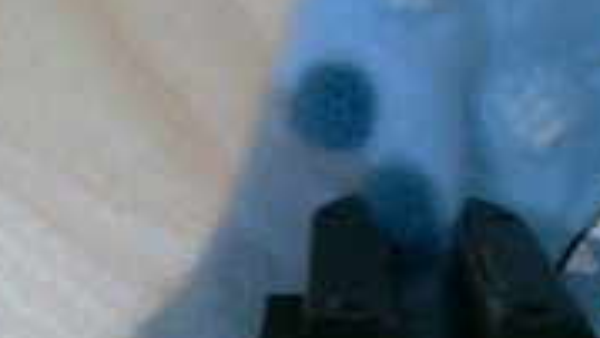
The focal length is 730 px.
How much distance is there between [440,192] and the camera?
0.305 feet

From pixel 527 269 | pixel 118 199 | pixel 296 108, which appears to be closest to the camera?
pixel 527 269

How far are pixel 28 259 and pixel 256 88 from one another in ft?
0.157

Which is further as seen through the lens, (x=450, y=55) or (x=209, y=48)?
(x=209, y=48)

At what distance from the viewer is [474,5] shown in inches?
3.77

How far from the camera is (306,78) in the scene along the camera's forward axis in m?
0.100

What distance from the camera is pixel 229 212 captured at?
118 millimetres

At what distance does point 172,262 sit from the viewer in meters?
0.120

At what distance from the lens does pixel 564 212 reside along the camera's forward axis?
9.2cm

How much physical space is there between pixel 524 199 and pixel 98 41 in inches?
2.96

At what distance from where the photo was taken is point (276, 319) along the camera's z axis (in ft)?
0.276

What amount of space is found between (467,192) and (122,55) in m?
0.064

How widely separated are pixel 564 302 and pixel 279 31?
6.8 cm

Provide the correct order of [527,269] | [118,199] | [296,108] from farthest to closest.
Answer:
[118,199], [296,108], [527,269]

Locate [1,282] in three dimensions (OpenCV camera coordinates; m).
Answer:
(-0.050, 0.019, 0.124)

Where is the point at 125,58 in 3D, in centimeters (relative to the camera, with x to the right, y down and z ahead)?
(-2.9, -1.8, 12.5)

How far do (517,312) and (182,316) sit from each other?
64mm

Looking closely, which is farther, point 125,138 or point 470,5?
point 125,138

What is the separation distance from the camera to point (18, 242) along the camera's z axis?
124 millimetres

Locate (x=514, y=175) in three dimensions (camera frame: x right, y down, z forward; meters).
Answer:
(0.028, 0.001, 0.094)

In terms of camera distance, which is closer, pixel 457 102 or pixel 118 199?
pixel 457 102

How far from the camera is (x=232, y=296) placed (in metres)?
0.107

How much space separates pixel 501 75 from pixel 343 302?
0.129ft
